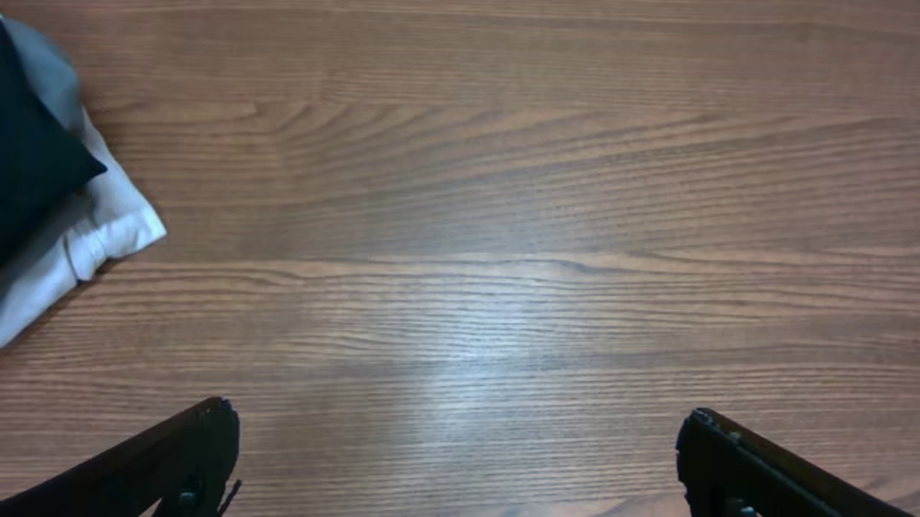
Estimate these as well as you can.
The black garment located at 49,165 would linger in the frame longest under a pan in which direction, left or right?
left
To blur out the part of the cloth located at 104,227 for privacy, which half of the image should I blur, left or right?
left
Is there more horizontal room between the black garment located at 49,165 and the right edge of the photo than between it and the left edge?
yes
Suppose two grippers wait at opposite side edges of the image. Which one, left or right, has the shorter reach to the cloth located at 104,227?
left
